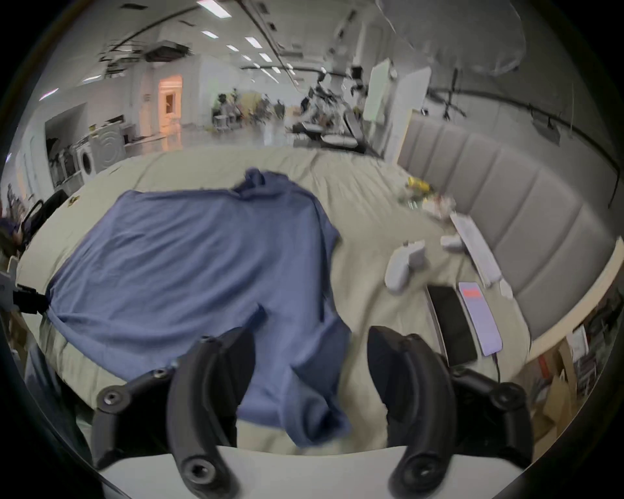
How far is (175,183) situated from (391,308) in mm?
584

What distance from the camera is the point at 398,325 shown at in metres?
0.214

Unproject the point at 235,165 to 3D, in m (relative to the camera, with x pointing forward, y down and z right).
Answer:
(0.497, -0.258, -0.237)

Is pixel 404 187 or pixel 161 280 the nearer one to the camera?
pixel 161 280

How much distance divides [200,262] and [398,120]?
10.483 feet

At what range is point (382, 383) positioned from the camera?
75 millimetres

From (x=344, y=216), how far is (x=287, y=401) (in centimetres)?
32.6

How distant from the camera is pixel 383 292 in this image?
24.9cm

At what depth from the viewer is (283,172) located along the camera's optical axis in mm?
483

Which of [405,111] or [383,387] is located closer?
[383,387]

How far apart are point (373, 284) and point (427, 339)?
0.114 m

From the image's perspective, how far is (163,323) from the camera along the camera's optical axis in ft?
0.548

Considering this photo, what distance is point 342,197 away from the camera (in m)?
0.420

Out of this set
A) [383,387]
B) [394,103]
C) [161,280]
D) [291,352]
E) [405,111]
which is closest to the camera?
[383,387]

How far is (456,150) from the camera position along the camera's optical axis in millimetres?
477

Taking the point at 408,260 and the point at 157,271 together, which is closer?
the point at 157,271

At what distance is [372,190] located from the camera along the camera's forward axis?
470 mm

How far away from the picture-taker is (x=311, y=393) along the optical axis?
0.144 meters

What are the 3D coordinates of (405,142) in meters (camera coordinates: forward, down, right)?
(0.802, -0.580, 0.499)

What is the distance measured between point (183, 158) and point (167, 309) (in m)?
0.661

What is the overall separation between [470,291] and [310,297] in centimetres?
30.0

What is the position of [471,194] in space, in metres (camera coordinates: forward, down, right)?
(0.449, -0.186, 0.532)

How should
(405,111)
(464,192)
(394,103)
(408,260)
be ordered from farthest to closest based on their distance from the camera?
(394,103)
(405,111)
(464,192)
(408,260)
